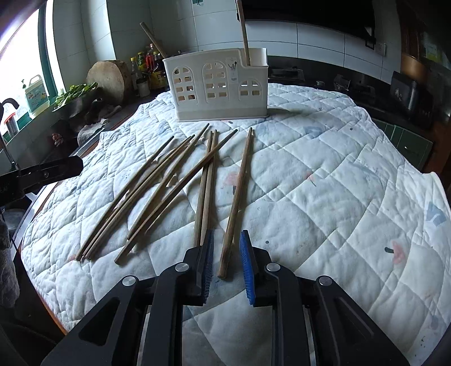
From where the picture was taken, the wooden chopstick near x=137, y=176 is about 8.5 inches away.
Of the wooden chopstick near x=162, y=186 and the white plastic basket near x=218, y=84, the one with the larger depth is the white plastic basket.
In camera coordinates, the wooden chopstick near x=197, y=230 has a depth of 5.9 inches.
